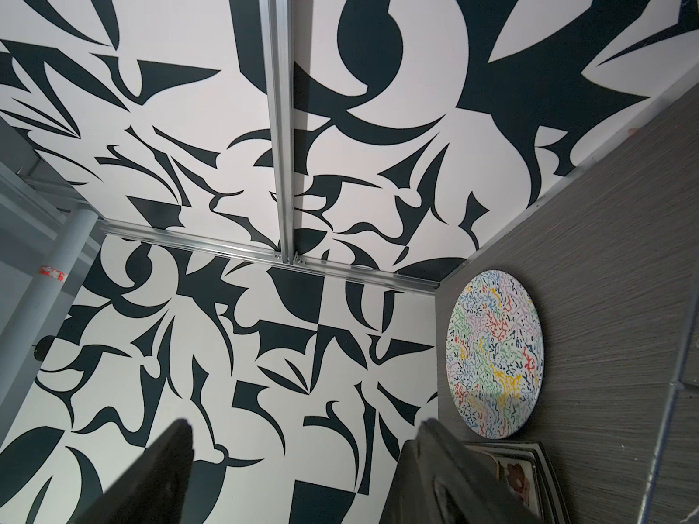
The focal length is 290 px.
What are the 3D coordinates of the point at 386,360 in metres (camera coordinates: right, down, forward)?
(0.089, 0.237, 0.767)

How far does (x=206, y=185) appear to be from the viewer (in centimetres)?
57.1

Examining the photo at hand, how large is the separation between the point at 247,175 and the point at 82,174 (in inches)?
15.52

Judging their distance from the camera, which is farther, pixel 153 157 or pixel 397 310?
pixel 397 310

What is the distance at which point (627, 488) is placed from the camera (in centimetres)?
31.2

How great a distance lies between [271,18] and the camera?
0.29m

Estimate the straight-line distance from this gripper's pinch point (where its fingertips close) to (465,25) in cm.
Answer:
39.2

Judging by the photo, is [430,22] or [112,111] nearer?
[430,22]

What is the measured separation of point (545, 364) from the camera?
0.42m

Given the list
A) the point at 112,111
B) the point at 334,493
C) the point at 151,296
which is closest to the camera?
the point at 112,111

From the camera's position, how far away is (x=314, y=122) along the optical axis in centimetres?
43.7

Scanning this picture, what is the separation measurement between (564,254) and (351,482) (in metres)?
0.58

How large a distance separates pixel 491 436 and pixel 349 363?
1.124 feet

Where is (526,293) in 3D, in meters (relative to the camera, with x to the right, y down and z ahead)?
(0.248, 0.043, 0.462)

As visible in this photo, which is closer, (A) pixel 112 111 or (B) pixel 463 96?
(B) pixel 463 96

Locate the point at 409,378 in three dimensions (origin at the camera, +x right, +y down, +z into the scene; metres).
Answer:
(0.143, 0.275, 0.761)

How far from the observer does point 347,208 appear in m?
0.61

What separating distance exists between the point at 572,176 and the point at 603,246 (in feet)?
0.43

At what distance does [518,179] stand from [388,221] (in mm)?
227

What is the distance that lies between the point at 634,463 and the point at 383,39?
466 millimetres

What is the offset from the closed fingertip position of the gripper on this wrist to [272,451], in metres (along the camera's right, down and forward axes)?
(-0.158, 0.347, 0.541)

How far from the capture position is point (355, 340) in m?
0.77

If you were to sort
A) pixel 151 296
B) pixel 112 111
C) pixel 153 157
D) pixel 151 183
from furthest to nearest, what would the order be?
pixel 151 296, pixel 151 183, pixel 153 157, pixel 112 111

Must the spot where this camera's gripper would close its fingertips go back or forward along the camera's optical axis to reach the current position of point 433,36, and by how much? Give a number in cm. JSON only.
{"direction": "forward", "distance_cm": 24.7}

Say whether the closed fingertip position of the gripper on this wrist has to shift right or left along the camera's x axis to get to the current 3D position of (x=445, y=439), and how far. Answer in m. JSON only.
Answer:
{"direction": "right", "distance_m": 0.042}

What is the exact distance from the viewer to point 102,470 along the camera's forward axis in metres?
0.55

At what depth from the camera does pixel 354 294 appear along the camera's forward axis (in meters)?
0.82
